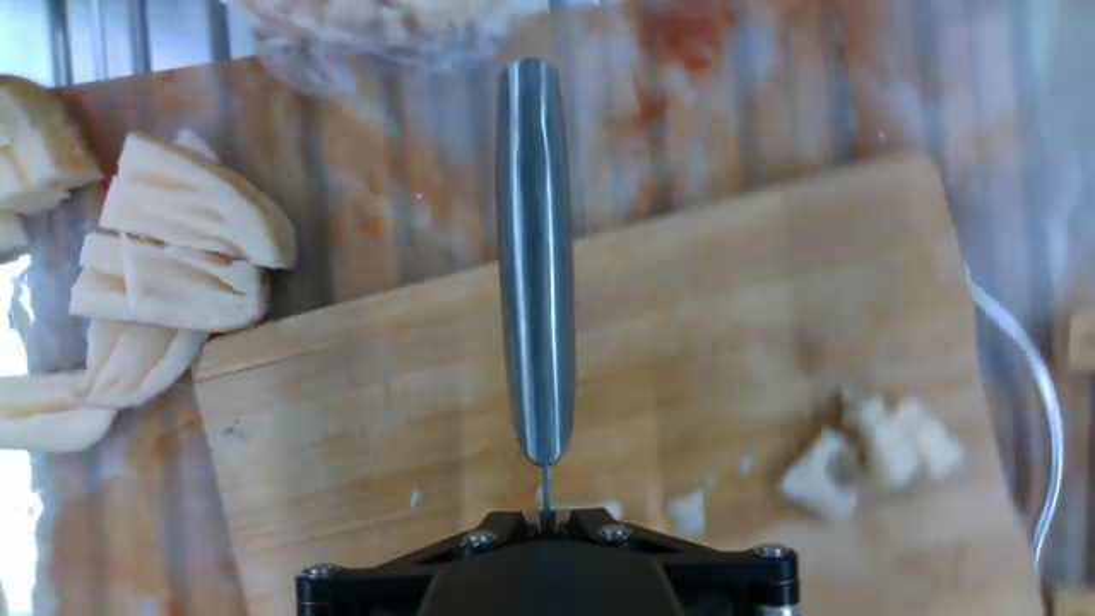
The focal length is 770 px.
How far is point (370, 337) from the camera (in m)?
0.346
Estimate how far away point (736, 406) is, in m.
0.333
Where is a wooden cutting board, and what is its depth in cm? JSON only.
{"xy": [784, 293], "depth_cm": 33.1}
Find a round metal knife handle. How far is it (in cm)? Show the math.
Pixel: (531, 156)
Edge pixels: (528, 58), (542, 464)
Size in the image = √((542 - 528)² + (464 - 58)²) = 406 px
Real size ≈ 8.6 cm
Depth = focal length × real size / size in the image = 770 × 8.6 / 406 = 16.3 cm
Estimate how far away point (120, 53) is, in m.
0.374
